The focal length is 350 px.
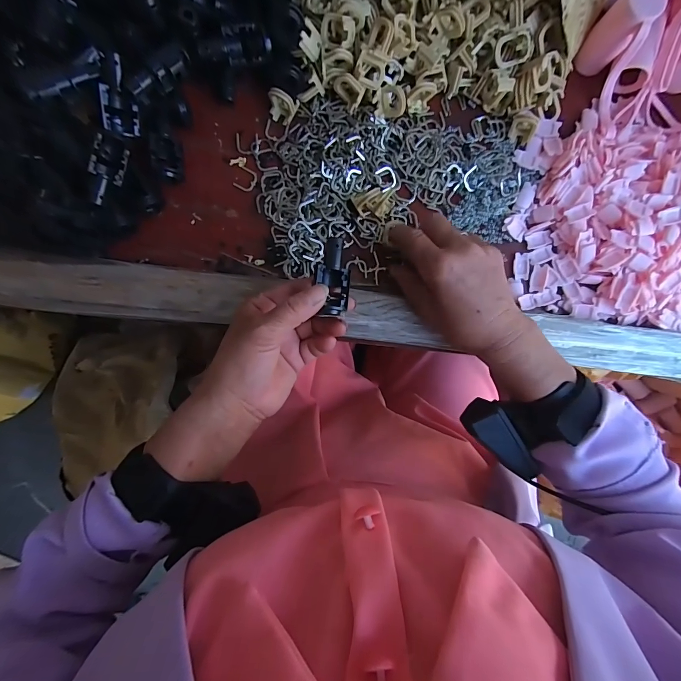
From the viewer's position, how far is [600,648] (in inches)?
5.11

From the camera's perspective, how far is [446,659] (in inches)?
4.68

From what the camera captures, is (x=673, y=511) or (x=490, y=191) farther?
(x=490, y=191)

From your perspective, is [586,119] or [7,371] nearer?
[586,119]

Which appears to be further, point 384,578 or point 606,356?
point 606,356

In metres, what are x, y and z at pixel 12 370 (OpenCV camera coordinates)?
(-0.793, 0.072, 0.869)

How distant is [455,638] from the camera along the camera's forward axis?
0.124m

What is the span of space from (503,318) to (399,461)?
0.158 meters

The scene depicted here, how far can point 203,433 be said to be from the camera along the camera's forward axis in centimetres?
23.1

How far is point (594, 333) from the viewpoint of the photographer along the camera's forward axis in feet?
1.006

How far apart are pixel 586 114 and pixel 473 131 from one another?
0.345 feet

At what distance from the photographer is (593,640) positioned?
0.132 m

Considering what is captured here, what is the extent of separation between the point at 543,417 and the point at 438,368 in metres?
0.175

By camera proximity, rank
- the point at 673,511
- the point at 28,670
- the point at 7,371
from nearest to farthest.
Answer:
the point at 28,670 → the point at 673,511 → the point at 7,371

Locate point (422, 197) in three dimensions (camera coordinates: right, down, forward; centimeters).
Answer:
(7.3, -12.7, 31.4)

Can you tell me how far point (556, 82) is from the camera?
30.0 centimetres

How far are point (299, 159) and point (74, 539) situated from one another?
31.2 centimetres

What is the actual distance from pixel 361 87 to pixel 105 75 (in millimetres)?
193

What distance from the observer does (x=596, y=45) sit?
0.296 metres

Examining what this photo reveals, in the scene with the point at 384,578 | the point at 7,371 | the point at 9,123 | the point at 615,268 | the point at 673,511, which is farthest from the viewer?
the point at 7,371

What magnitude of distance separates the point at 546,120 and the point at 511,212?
0.087 m

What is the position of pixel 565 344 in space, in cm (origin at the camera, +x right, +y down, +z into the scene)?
(19.9, 0.4, 30.6)

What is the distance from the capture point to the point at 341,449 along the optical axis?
32.8 centimetres
